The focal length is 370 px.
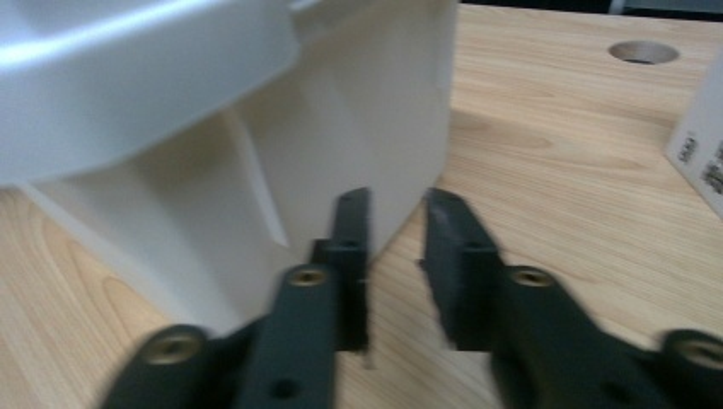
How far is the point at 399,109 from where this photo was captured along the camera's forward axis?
147 millimetres

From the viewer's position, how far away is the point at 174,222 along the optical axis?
8.1cm

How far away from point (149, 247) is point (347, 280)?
0.150 feet

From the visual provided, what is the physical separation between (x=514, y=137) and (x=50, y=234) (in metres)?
0.304

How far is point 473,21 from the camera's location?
410 millimetres

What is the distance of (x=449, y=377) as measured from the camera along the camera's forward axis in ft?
0.462

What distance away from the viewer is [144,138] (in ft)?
0.206

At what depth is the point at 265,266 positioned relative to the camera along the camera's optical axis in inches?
4.33

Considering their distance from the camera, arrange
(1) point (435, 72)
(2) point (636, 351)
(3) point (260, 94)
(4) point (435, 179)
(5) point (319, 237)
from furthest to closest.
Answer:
(4) point (435, 179) > (1) point (435, 72) > (5) point (319, 237) > (3) point (260, 94) > (2) point (636, 351)

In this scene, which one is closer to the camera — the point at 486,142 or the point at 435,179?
the point at 435,179

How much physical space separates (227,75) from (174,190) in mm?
27

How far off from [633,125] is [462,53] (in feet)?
0.541

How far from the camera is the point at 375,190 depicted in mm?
155

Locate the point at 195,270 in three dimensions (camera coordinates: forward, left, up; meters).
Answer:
(0.092, 0.041, -0.016)

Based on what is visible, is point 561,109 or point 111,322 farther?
point 561,109

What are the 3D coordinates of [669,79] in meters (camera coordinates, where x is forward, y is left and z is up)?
(0.277, -0.232, 0.094)

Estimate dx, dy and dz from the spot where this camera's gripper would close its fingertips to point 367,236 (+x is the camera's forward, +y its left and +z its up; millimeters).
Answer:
(-31, 7, 0)

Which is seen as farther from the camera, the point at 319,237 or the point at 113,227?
the point at 319,237

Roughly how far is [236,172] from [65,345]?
153 mm

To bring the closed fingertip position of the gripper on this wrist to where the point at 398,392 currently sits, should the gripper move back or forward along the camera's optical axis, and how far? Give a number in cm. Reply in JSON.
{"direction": "forward", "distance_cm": 2.7}

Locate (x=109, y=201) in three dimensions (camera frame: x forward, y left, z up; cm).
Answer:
(7.3, 5.0, 0.0)

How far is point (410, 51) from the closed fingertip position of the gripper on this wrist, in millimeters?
69

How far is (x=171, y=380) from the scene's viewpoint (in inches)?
2.07

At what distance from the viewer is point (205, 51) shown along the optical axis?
65mm

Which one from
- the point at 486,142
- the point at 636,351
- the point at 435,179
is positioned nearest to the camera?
the point at 636,351

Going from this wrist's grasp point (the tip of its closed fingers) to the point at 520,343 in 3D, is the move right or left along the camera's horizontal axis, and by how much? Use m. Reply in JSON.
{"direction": "right", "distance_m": 0.017}

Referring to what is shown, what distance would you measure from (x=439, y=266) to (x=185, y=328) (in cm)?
5.6
